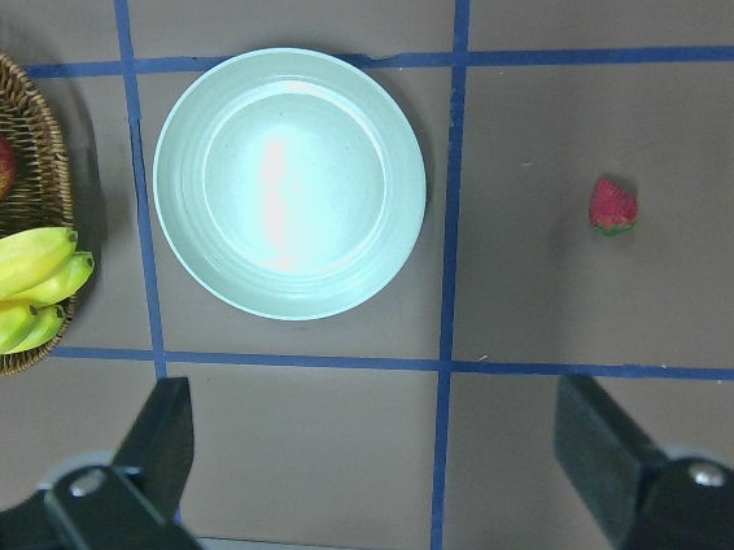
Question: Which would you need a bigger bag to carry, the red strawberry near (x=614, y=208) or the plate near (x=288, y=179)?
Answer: the plate

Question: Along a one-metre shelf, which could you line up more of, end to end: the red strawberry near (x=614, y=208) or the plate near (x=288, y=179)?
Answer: the red strawberry

